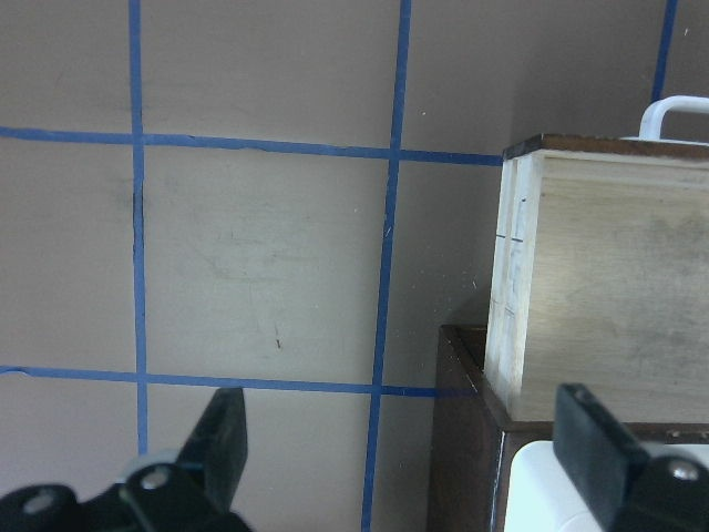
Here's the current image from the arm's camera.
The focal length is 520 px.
Question: Give the sideways, vertical and forward/back distances from the fingertips to the white bar handle at (x=688, y=104). Measure in centimetres.
Answer: Right: 19.7 centimetres, up: 10.4 centimetres, forward: 20.9 centimetres

